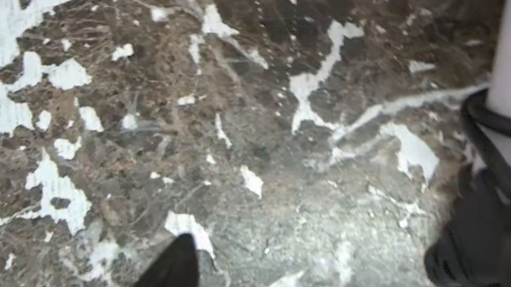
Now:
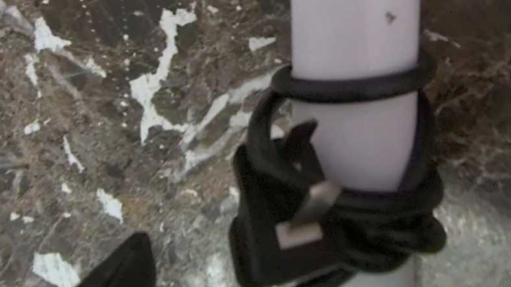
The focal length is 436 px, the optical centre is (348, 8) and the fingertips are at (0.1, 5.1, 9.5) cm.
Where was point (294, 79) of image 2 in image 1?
[497, 114]
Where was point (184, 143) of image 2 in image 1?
[333, 140]
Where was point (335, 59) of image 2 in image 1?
out of view
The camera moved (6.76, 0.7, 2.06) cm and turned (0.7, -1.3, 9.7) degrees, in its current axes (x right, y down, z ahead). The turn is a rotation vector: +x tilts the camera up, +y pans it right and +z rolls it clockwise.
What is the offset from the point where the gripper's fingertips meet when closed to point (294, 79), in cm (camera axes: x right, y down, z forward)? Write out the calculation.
Match in image 1: (497, 114)
Lens distortion: small
With the camera's turn undone = (497, 114) rotated by (-0.7, 1.3, -9.7) degrees = (525, 93)
Disparity in x = 525 - 294 = 231 px
Pixels from centre = 525 - 348 = 177 px
Depth = (focal length · move right - pixels from centre · move ahead) / disparity = (436 · 6.76 - 177 · 2.06) / 231 = (2947.36 - 364.62) / 231 = 2582.74 / 231 = 11.2 cm
Right of the camera = (x - centre x) · depth / focal length = (294 - 348) · 11.2 / 436 = -1.4 cm
Down from the camera = (y - centre y) · depth / focal length = (79 - 8) · 11.2 / 436 = 1.8 cm
From the fingertips = (right, down, depth) - fingertips = (-1.4, 1.8, 11.2) - (0.1, 5.1, 9.5) = (-1.5, -3.3, 1.7) cm
If I closed now, would that point be between the fingertips? no
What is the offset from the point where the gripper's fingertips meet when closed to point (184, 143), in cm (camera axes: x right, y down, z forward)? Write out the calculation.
Match in image 1: (333, 140)
Lens distortion: small
With the camera's turn undone = (333, 140) rotated by (-0.7, 1.3, -9.7) degrees = (366, 146)
Disparity in x = 366 - 184 = 182 px
Pixels from centre = 366 - 348 = 18 px
Depth = (focal length · move right - pixels from centre · move ahead) / disparity = (436 · 6.76 - 18 · 2.06) / 182 = (2947.36 - 37.08) / 182 = 2910.28 / 182 = 16.0 cm
Right of the camera ≈ -6.0 cm
Down from the camera ≈ 4.6 cm
From the fingertips = (right, down, depth) - fingertips = (-6.0, 4.6, 16.0) - (0.1, 5.1, 9.5) = (-6.1, -0.5, 6.5) cm
If I closed now, would that point be between the fingertips? no
